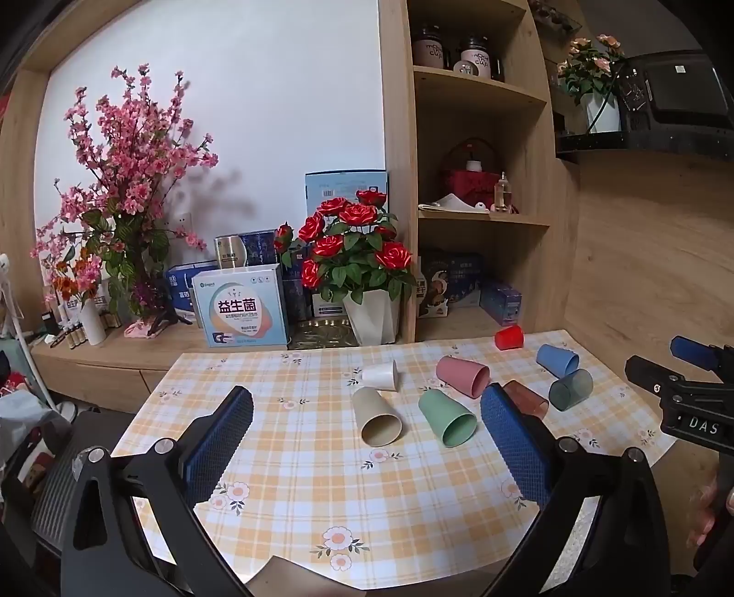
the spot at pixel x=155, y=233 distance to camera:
82.3 cm
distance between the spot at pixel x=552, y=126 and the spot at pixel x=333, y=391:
91.3 cm
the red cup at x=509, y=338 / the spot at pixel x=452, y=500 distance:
49.0 cm
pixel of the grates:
Not in frame
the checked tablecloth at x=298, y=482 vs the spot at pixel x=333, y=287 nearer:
The checked tablecloth at x=298, y=482
